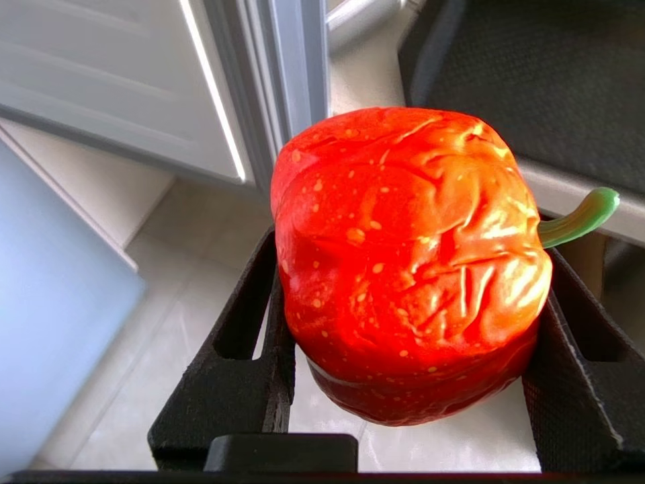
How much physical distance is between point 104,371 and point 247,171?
3.203 ft

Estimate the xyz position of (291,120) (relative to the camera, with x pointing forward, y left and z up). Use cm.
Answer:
(35.0, 2.4, 9.7)

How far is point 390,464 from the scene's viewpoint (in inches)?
40.25

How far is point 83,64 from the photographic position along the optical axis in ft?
1.107

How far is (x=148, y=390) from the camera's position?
1119 millimetres

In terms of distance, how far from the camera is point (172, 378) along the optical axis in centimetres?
112.9

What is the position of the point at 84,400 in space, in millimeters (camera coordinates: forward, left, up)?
(1117, 578, -386)

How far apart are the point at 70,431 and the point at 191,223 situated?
60.8cm

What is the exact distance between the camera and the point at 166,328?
119.6 cm

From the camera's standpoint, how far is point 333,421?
1.041 m

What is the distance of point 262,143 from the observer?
13.78 inches

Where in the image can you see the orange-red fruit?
[405, 262]

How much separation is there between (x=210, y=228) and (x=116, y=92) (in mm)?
1004

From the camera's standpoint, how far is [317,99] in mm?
363

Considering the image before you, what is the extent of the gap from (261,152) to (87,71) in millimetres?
139
